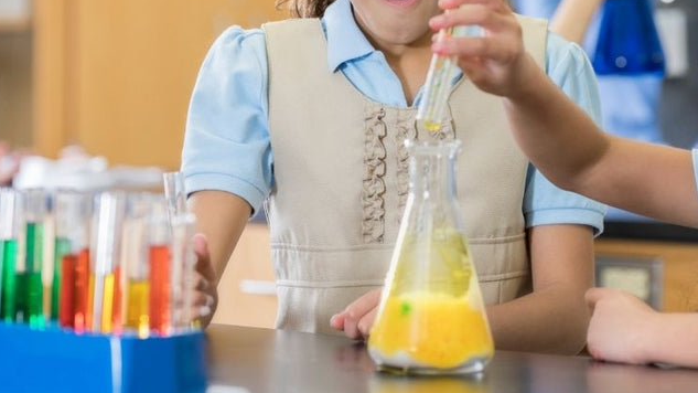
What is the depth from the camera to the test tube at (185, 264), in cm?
173.1
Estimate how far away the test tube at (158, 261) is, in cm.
172.2
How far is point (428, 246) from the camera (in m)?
1.81
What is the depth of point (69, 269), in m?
1.74
